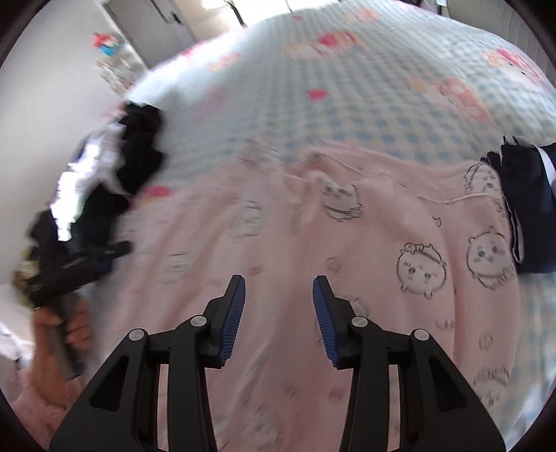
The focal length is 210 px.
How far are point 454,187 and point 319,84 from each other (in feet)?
0.892

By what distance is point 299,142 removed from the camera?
24.7 cm

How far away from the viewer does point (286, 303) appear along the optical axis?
0.534 ft

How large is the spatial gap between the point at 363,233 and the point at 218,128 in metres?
0.292

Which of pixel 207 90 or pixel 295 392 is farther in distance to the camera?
pixel 207 90

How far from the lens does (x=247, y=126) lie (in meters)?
0.301

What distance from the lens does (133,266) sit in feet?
0.798

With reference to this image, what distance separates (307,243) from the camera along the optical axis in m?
0.184

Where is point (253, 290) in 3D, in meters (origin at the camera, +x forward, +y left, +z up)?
(0.177, 0.019, -0.052)

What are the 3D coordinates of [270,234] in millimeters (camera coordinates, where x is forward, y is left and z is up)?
(201, 5, -5)

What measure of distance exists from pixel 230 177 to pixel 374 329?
0.231 m

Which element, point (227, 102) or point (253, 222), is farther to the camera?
point (227, 102)

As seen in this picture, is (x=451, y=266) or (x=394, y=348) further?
(x=451, y=266)

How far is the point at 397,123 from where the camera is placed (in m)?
0.213

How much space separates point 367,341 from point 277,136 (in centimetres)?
25.9

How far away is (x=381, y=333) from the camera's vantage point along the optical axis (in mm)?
69

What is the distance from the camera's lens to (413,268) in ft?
0.468

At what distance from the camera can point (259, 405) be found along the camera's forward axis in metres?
0.123

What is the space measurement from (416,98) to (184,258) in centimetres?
38.4

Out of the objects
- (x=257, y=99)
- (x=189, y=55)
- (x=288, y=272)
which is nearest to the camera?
(x=288, y=272)

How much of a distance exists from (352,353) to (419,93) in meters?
0.359

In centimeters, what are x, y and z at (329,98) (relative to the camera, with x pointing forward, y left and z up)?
(27.3, -8.1, 19.5)

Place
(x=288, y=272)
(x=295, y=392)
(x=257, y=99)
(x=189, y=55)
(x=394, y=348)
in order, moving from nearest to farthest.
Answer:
(x=394, y=348) < (x=295, y=392) < (x=288, y=272) < (x=257, y=99) < (x=189, y=55)
